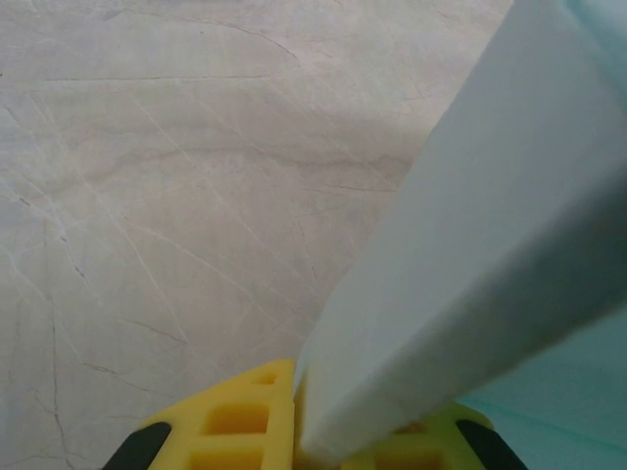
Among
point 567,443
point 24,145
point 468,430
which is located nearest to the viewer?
point 468,430

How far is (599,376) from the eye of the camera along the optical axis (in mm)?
131

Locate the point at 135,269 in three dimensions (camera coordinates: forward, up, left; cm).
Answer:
(13.9, -1.2, 6.2)

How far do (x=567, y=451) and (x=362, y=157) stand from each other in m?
0.130

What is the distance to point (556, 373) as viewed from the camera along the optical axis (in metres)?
0.132

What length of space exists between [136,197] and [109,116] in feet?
0.151

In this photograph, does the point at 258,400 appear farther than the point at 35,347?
No

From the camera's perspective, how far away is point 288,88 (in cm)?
18.6

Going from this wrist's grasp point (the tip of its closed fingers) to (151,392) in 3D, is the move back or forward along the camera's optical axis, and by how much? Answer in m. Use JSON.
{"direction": "forward", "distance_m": 0.029}

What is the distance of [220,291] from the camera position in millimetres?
138

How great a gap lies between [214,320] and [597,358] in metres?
0.135

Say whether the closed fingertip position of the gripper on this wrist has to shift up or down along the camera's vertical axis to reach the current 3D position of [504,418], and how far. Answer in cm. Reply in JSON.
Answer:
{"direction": "down", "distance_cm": 2.5}

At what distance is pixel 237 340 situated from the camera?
131 mm

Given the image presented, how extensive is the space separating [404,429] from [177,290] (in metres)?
0.098

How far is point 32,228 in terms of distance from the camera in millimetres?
142

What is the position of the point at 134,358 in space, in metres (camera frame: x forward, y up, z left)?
(0.125, -0.040, 0.057)

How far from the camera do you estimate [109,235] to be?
0.144 m

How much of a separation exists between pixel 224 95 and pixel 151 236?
0.078 metres

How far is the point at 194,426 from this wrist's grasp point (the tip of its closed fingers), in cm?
3.6

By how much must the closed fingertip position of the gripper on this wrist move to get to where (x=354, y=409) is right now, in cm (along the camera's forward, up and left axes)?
(-4.0, 1.1, -0.6)

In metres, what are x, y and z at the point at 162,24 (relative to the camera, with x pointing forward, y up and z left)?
(0.199, 0.110, 0.076)

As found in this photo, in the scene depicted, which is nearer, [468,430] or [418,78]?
[468,430]

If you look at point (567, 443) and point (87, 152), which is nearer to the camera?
point (567, 443)

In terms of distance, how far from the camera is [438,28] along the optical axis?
8.58 inches

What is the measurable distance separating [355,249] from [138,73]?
5.22 inches

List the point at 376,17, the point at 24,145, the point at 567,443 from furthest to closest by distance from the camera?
the point at 376,17
the point at 24,145
the point at 567,443

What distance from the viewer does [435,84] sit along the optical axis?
19.7 centimetres
